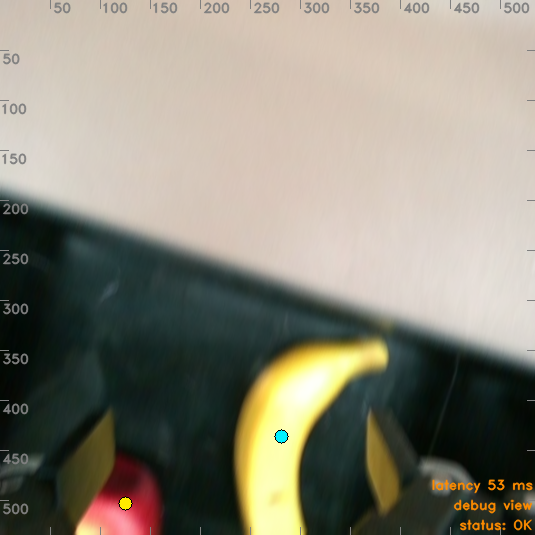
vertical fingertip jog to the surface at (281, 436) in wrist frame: Down: 3.8 cm.
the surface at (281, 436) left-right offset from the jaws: Right: 1.8 cm.
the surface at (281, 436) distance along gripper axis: 7.9 cm.
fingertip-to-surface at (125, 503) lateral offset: Left: 6.4 cm.
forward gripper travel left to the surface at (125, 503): 5.5 cm.
